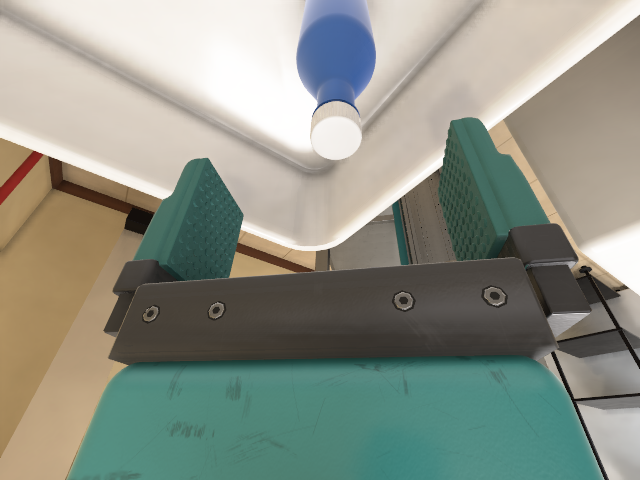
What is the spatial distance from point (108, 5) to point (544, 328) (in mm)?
490

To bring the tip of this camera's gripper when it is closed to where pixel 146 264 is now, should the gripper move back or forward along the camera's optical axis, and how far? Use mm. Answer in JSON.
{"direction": "back", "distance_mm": 38}

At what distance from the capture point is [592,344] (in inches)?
90.27

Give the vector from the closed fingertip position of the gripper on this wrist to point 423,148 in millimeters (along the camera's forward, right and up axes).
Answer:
(185, 107, 70)

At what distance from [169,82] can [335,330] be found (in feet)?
1.529

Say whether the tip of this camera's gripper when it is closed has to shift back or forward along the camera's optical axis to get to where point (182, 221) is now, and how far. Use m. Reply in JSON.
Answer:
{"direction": "back", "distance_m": 0.027}

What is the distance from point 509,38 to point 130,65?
17.41 inches

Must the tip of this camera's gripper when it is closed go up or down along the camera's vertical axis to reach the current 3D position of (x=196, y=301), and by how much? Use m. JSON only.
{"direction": "down", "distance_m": 0.043}

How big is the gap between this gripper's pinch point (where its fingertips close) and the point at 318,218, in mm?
330

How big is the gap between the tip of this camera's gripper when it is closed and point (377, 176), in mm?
258

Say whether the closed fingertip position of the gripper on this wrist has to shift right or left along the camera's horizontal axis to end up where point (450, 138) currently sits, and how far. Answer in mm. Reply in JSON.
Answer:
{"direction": "right", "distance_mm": 44}

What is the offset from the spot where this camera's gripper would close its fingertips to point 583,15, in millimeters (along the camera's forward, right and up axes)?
(84, 187, 135)

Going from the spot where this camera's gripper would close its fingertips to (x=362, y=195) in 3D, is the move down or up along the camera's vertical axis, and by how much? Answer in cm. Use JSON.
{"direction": "up", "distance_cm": 3.1}

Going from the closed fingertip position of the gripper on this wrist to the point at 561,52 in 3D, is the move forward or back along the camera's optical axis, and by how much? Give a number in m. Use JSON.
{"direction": "forward", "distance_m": 0.091}

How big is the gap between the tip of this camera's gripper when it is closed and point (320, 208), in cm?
34.2

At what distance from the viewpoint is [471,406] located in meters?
0.049

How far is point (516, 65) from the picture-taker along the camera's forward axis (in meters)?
0.247

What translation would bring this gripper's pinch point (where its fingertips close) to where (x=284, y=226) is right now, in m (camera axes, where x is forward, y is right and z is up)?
(0.301, -0.056, -0.008)

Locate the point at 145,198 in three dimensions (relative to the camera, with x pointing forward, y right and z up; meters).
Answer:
(1.853, -1.106, 0.263)

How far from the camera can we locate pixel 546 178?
858 mm
